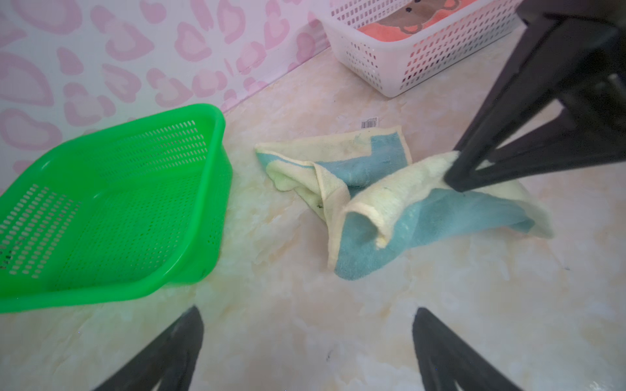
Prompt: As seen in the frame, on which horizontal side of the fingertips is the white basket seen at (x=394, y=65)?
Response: right

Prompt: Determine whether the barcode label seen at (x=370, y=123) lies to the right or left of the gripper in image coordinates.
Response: right

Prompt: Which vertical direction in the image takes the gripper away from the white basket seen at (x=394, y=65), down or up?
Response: down

